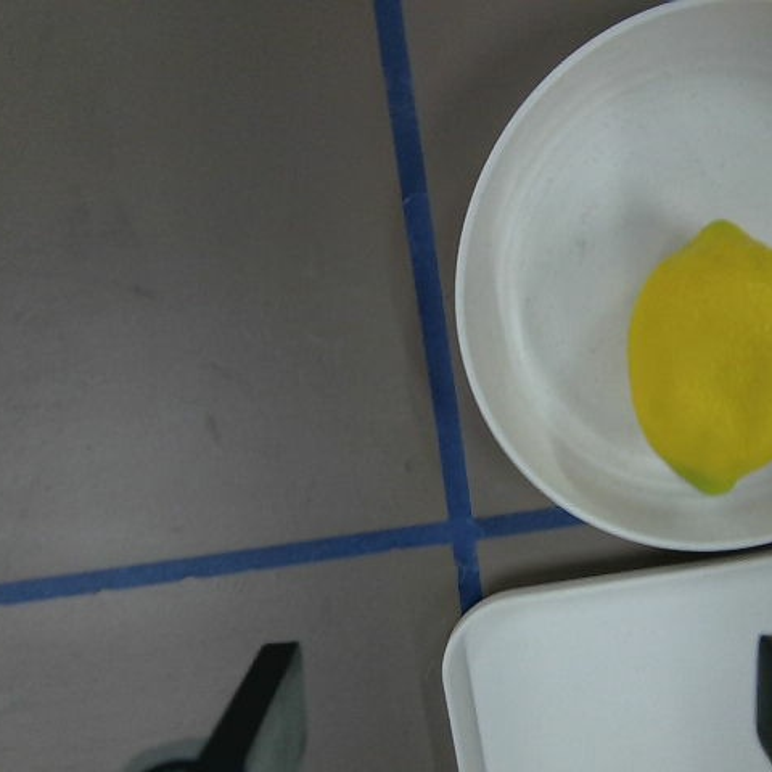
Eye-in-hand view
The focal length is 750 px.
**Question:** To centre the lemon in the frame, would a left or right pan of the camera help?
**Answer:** Right

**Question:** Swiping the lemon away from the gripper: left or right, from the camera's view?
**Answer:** Right

